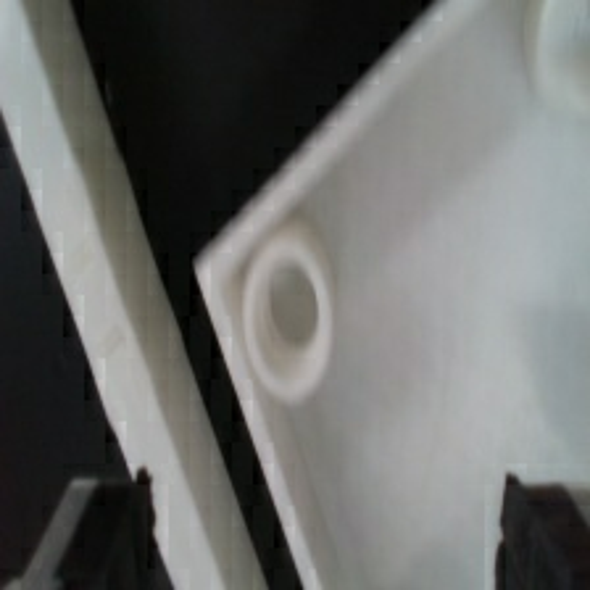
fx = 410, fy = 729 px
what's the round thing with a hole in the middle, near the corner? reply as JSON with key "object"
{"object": "raised ring-shaped socket"}
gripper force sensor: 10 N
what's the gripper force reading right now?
The gripper force sensor reads 10 N.
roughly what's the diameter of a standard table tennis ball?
A standard table tennis ball is 40 mm across.
how far between the slab located at (435, 238) and the white bar located at (106, 291)
Give it in centimeters. Digits only.
12.7
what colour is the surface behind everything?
Black or very dark
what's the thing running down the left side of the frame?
It's a long, straight, pale bar or strip.
